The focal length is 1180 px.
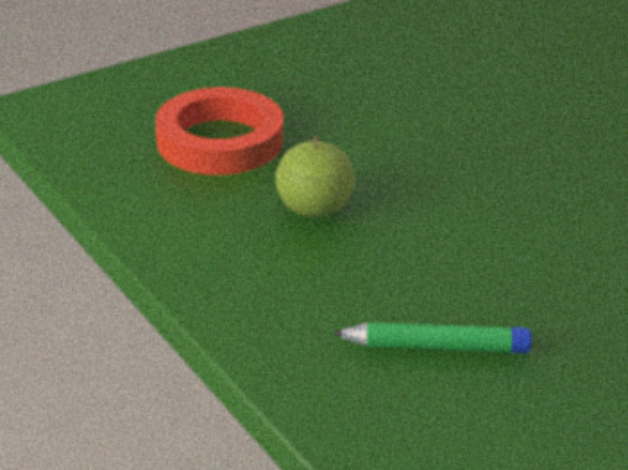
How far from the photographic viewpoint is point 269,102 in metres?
1.05

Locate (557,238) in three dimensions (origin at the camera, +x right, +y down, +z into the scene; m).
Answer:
(0.192, 0.003, 0.932)

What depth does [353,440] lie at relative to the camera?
0.75 meters

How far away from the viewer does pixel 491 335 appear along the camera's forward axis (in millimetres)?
809

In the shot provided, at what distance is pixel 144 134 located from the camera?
104.8 cm

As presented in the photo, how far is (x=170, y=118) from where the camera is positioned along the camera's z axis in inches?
40.33

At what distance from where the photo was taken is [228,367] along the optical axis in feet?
2.62

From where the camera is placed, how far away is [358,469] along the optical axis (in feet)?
2.39

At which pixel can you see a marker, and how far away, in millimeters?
(441, 336), 809 millimeters

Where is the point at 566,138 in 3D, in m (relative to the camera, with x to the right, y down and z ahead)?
(0.228, -0.087, 1.061)

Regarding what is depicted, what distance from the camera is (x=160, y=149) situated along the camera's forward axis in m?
1.02

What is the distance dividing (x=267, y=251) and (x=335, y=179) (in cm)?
7.7

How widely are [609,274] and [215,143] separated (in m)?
0.34
